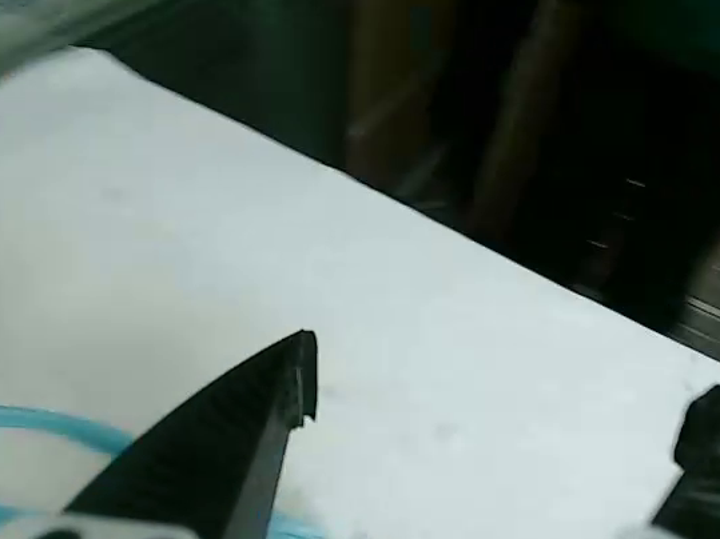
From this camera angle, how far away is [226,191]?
1.837ft

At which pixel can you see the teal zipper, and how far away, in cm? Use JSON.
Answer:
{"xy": [36, 419], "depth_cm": 41.3}

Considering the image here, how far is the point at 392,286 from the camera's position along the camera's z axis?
500 millimetres

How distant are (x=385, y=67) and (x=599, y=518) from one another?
1.068m

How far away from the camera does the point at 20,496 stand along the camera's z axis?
1.247 ft

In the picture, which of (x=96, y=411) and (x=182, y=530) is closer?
(x=182, y=530)

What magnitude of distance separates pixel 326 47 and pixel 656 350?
928 mm

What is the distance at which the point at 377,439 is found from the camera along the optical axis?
418 millimetres

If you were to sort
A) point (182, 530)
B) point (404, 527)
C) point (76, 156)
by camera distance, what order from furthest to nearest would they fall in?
point (76, 156)
point (404, 527)
point (182, 530)

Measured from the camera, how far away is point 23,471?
391mm

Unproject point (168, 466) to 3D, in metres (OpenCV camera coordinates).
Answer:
(-0.029, 0.030, 0.092)

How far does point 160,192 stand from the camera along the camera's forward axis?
21.84 inches

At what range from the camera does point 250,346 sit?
459mm

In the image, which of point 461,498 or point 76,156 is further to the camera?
point 76,156

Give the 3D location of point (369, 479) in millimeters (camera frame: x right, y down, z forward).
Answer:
(6, 137, 400)

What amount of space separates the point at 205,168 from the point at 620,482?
1.419ft

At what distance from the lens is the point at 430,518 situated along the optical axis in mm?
387

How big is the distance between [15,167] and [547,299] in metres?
0.501
